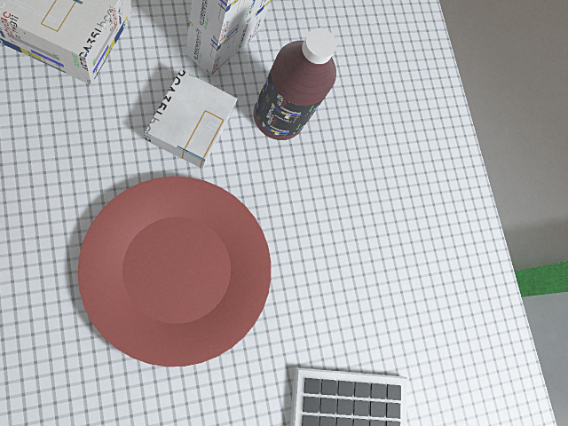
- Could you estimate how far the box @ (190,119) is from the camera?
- Estimated at 23.6 inches.
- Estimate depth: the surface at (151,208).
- About 23.0 inches.
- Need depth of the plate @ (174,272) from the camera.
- Approximately 22.9 inches.
